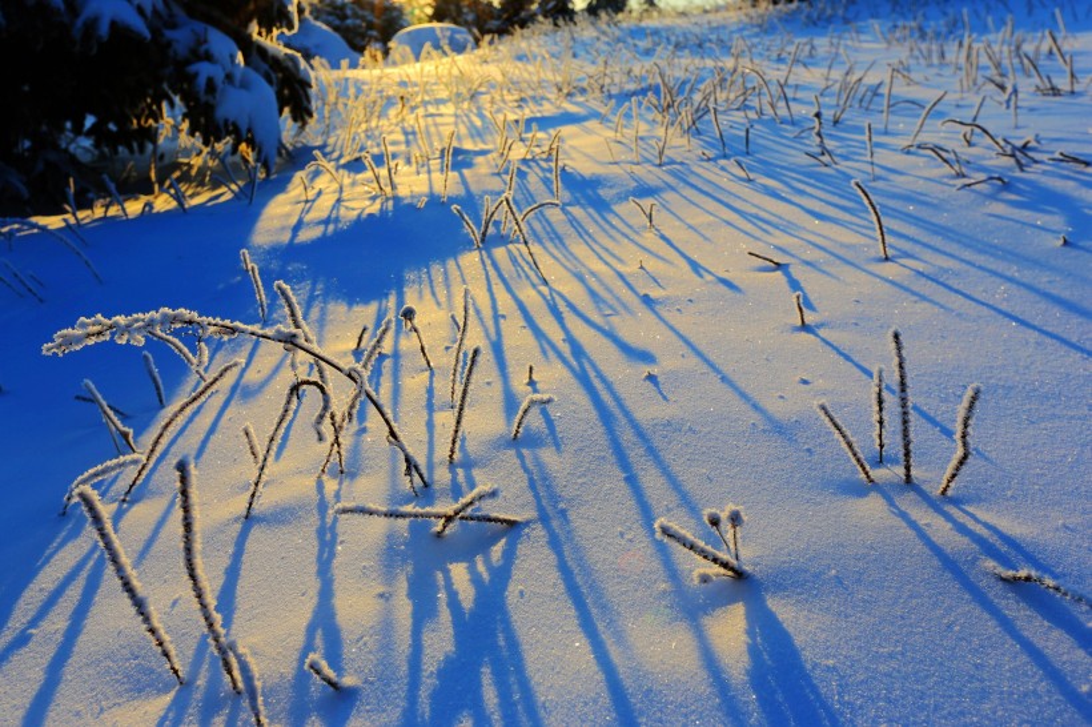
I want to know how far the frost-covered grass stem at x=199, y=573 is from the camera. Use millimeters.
approx. 766 mm

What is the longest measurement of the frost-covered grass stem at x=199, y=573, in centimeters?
approx. 21.1 cm

